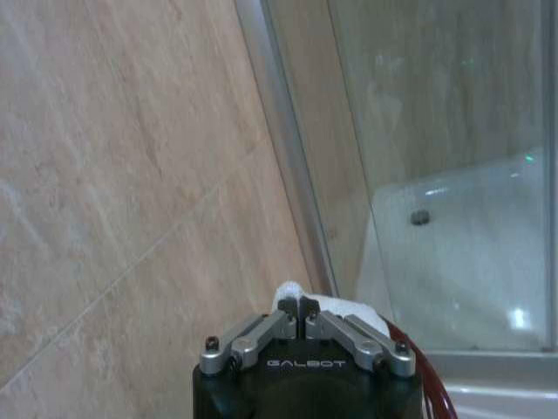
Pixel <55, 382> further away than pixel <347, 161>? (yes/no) No
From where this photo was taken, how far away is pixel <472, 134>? 0.379 m
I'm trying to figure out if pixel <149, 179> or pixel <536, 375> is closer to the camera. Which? Pixel <149, 179>
